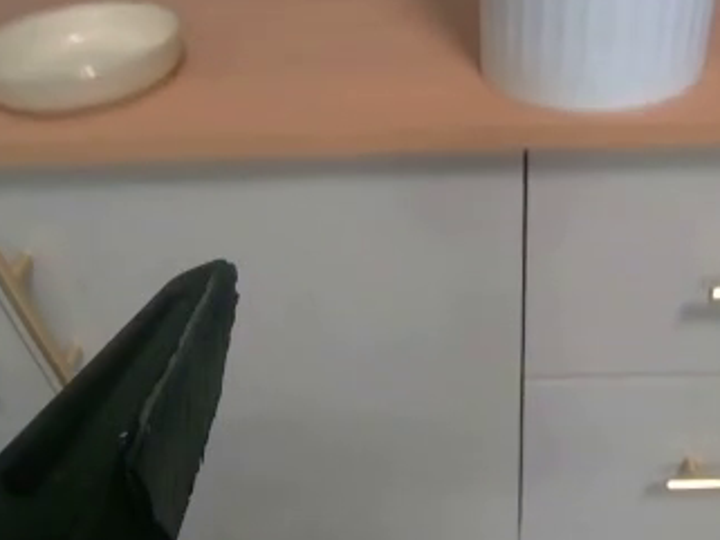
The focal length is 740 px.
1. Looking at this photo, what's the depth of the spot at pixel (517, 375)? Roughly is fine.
Approx. 56 cm
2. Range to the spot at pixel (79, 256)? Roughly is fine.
Approx. 54 cm
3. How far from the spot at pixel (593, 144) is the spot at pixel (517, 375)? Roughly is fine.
Approx. 22 cm
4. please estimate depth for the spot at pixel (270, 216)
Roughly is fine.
Approx. 49 cm
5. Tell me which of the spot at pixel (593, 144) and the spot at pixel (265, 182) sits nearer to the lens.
The spot at pixel (593, 144)
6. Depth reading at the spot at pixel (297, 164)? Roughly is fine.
Approx. 46 cm
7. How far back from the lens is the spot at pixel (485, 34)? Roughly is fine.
Approx. 44 cm
